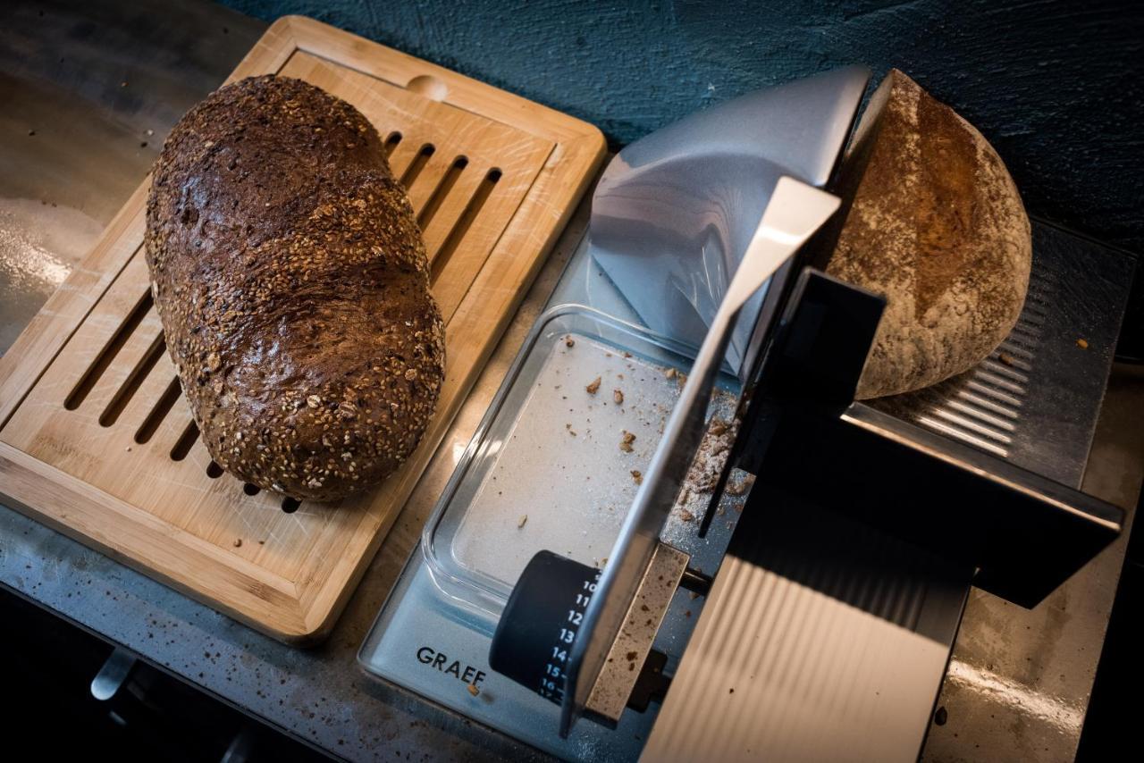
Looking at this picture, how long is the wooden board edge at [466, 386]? 0.382 m, roughly.
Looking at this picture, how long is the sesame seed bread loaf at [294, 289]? 0.264 m, roughly.
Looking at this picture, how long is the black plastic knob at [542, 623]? 0.067 m, roughly.
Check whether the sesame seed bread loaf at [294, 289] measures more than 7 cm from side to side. Yes.
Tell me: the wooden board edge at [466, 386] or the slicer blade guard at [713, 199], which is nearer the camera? That would be the slicer blade guard.
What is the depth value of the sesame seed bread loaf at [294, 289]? The depth is 0.732 m.
